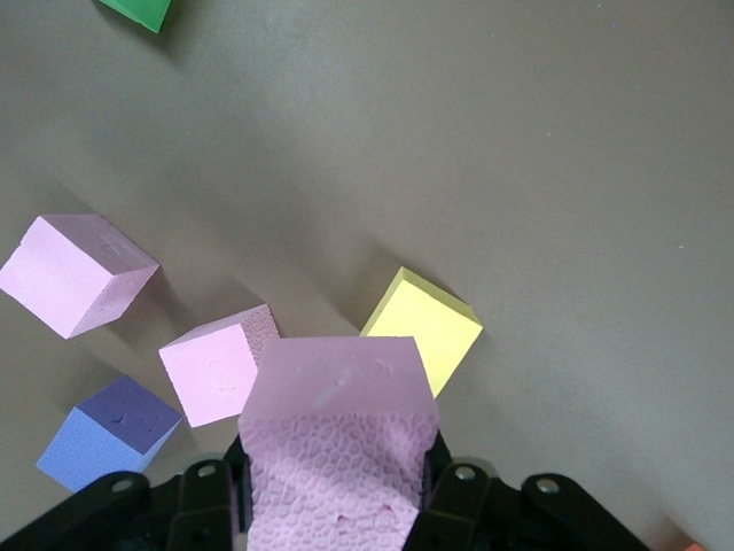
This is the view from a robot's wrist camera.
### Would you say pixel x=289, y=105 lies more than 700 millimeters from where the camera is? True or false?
False.

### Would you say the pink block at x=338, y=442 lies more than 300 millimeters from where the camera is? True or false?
False.

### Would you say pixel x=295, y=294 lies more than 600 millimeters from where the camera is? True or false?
False.

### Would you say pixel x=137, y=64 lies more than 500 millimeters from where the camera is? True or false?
False.

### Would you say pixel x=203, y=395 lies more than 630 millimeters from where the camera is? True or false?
False.

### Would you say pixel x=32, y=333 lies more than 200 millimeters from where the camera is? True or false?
True.

